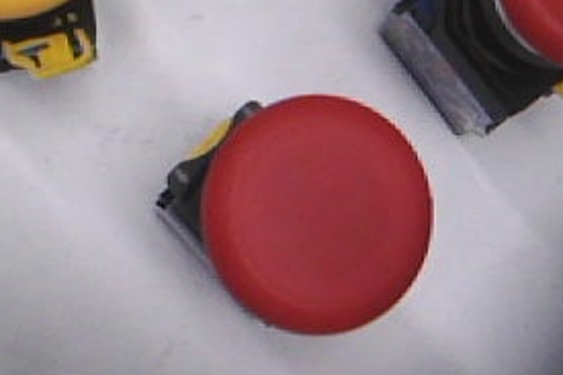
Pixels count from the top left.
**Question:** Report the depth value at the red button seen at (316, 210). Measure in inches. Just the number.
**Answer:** 6.3

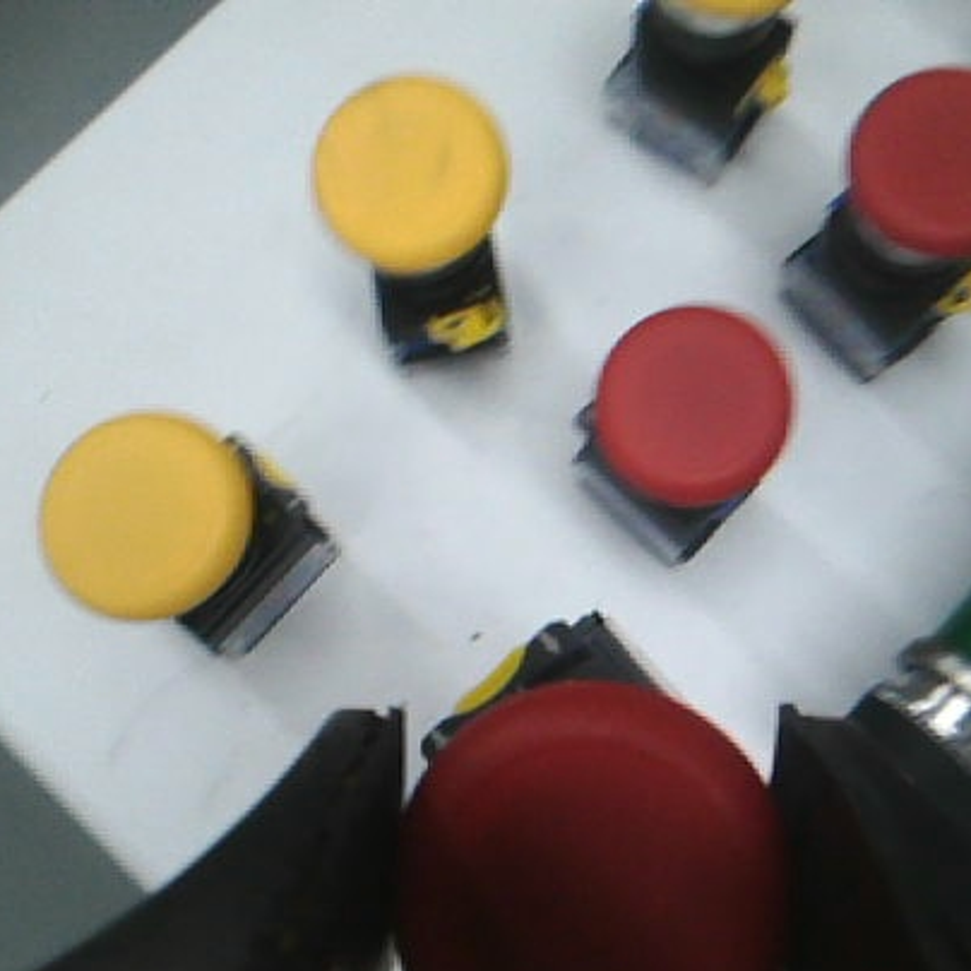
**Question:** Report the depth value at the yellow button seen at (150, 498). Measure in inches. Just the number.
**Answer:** 8.4

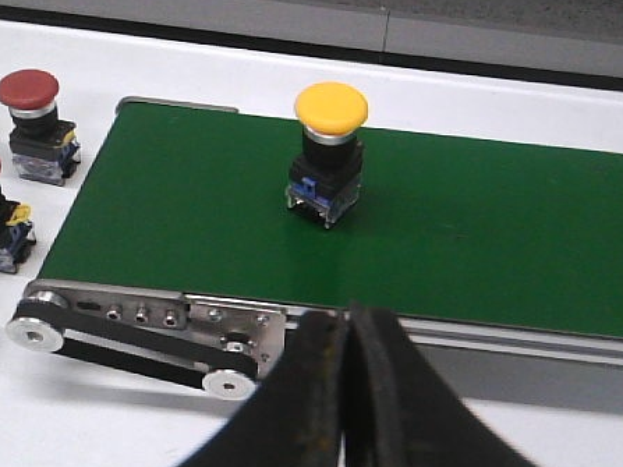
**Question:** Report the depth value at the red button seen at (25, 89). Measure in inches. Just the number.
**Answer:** 17.1

